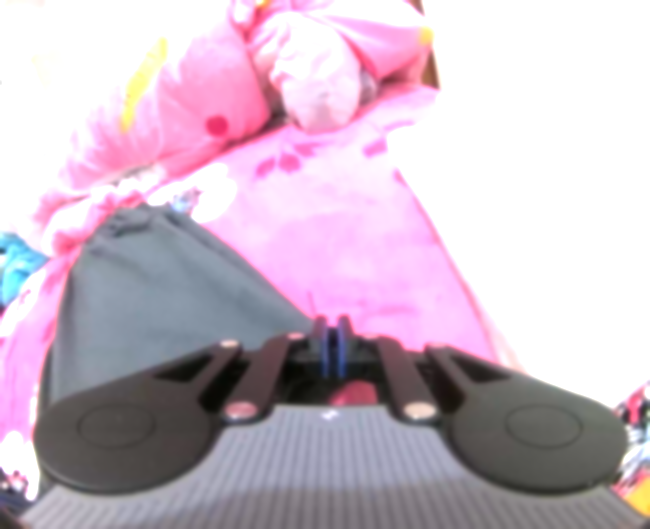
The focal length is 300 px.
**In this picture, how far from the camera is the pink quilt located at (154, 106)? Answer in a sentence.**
It's 0.436 m away.

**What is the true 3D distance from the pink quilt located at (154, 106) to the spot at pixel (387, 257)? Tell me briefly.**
0.515 m

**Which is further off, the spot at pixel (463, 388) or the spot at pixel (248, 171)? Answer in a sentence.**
It would be the spot at pixel (248, 171).

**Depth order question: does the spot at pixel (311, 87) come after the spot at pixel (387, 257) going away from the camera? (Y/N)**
Y

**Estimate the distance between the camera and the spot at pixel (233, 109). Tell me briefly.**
About 0.485 m from the camera.

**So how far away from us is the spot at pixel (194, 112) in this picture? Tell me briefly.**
Roughly 0.468 m.

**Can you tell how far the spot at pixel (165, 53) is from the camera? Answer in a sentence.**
That's 0.387 m.

